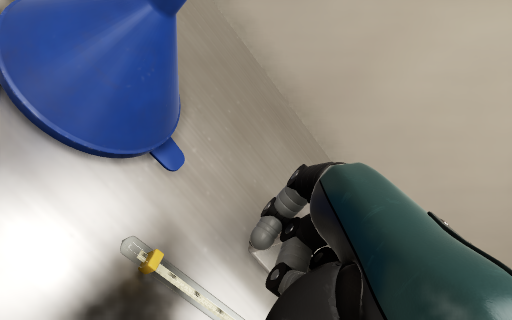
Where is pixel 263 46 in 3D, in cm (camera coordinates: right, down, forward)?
(0.9, -14.1, 42.9)

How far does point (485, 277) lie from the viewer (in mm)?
73

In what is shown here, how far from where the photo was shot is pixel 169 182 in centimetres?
22.8

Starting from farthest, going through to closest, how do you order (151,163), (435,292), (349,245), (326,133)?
(326,133) → (151,163) → (349,245) → (435,292)

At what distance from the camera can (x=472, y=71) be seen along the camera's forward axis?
0.364 m

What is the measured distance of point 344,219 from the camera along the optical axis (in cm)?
10.9

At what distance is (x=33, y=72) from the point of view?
0.173 meters

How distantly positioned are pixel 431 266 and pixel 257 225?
12.3cm

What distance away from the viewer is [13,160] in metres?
0.165

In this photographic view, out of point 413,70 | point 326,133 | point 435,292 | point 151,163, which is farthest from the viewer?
point 326,133

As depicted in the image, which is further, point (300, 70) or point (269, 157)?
point (300, 70)

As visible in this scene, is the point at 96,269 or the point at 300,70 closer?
the point at 96,269

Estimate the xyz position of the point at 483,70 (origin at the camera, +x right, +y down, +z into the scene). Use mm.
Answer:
(237, -93, 360)

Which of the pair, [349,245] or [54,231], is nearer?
[349,245]

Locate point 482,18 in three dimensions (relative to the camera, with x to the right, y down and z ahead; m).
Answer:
(0.222, -0.138, 0.338)

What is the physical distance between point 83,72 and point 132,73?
2.3cm

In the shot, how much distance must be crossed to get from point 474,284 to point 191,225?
0.180 metres

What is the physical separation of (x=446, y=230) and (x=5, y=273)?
0.552ft

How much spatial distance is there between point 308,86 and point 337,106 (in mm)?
44

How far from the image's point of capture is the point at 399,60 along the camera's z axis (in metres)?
0.383

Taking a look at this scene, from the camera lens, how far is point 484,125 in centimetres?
38.8

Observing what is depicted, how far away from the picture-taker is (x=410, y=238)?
8.8 centimetres
